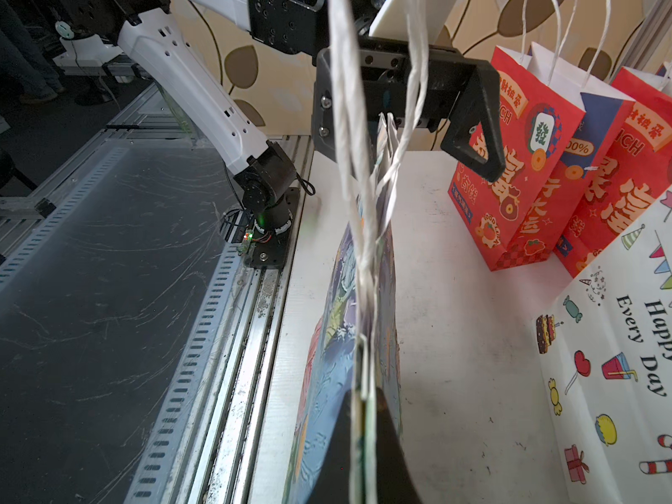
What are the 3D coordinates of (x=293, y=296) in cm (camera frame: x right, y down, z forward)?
(-6.6, 6.7, 47.6)

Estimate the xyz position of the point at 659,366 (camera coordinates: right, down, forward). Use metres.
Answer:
(0.251, 0.083, 0.196)

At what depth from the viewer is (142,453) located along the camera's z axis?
0.363 meters

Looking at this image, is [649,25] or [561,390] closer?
[561,390]

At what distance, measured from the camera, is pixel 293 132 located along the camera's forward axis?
0.779m

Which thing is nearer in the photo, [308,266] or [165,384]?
[165,384]

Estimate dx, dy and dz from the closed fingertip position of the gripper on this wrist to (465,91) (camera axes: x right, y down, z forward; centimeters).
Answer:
(9.0, -16.5, 11.1)

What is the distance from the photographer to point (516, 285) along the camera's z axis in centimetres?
44.7

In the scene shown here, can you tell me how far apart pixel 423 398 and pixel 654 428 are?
217 mm

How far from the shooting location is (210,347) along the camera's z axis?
0.434 meters

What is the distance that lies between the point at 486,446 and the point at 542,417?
8.3 cm

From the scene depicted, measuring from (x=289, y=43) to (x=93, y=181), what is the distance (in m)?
0.669

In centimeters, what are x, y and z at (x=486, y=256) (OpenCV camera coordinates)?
(27.1, 0.8, 47.8)

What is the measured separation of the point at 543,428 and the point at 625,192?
0.315 metres

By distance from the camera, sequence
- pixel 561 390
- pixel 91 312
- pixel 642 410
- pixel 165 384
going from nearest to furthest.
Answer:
pixel 642 410
pixel 561 390
pixel 165 384
pixel 91 312

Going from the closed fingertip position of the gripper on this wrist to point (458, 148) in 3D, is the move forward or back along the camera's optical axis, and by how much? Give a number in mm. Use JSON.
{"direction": "forward", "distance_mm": 117}

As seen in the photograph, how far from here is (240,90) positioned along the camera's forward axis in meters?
0.717

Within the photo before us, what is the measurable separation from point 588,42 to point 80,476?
1.081m

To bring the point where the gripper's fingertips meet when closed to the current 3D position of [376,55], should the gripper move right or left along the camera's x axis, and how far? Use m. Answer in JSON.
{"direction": "right", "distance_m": 0.020}

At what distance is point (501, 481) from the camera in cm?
30.4

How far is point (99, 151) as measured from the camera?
0.778 meters

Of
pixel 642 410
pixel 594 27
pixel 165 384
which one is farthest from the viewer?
pixel 594 27

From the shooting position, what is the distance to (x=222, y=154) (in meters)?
0.451

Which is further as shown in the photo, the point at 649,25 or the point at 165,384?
the point at 649,25

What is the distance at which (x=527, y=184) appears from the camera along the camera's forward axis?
366 millimetres

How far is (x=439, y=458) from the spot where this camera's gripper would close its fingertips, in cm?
31.0

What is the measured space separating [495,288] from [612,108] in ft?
0.880
